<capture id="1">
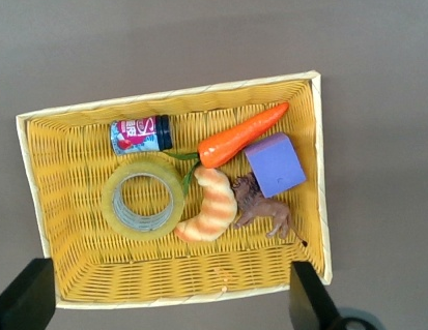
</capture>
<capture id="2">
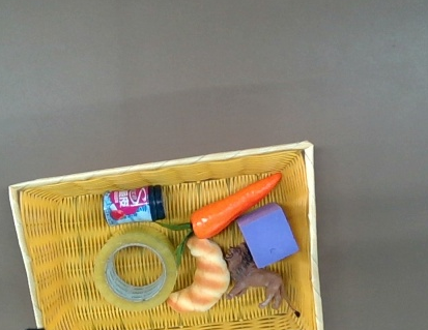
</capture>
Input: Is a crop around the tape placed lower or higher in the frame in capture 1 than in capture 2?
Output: Higher.
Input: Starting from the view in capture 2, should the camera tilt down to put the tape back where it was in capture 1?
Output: Yes.
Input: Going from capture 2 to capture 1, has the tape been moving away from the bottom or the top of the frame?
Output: The bottom.
